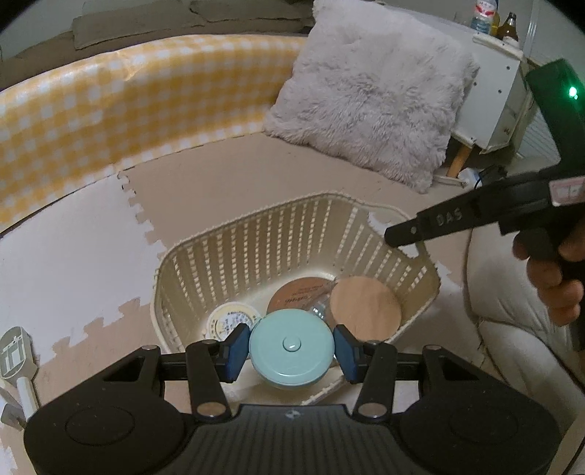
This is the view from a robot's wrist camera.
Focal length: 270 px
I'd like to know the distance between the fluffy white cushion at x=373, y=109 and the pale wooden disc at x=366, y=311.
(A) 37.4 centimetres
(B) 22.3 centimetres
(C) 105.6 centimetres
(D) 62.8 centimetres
A

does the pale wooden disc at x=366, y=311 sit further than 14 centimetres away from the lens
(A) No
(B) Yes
B

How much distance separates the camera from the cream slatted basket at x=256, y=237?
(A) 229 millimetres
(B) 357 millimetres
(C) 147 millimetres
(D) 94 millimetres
A

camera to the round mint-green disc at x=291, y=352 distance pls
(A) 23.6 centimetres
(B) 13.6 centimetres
B

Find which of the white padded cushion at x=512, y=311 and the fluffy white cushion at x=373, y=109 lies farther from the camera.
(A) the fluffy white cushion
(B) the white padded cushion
A

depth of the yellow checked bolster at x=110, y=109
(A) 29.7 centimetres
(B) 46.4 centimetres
A

